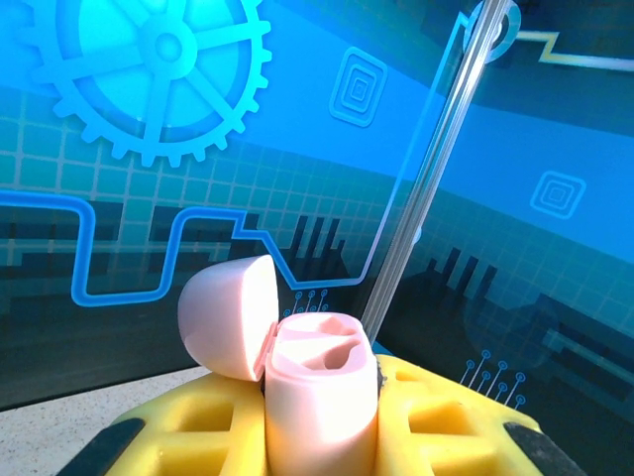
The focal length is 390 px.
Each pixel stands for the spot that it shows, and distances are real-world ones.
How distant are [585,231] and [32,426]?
892 mm

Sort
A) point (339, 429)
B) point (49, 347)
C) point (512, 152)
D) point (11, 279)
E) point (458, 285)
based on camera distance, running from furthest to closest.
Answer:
point (458, 285), point (512, 152), point (49, 347), point (11, 279), point (339, 429)

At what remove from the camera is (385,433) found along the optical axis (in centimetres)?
6.1

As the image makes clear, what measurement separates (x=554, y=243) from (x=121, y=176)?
28.58 inches

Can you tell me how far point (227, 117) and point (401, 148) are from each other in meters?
0.41

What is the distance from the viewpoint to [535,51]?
0.73 meters

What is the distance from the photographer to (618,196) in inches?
25.22

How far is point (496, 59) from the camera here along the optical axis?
78.8 centimetres

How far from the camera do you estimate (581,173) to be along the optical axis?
0.68m

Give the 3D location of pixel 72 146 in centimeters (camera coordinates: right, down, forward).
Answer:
(-27.7, -10.3, 43.3)

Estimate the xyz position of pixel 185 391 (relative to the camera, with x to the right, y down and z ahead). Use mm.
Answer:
(-25, 29, 72)

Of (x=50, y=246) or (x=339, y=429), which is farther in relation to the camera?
(x=50, y=246)

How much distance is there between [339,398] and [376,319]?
0.94m

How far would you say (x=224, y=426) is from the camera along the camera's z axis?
71mm

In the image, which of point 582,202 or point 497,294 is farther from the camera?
point 497,294

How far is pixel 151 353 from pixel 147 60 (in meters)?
0.43

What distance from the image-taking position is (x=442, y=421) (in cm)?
7.0

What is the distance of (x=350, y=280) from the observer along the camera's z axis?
884 millimetres

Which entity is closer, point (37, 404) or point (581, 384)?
point (37, 404)

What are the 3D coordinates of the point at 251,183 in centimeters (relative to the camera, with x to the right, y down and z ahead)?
(-10.4, -8.4, 60.9)

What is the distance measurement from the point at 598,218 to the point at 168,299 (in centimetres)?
73.0

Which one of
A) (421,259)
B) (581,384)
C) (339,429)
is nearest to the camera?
(339,429)

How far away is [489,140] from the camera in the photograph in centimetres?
79.5
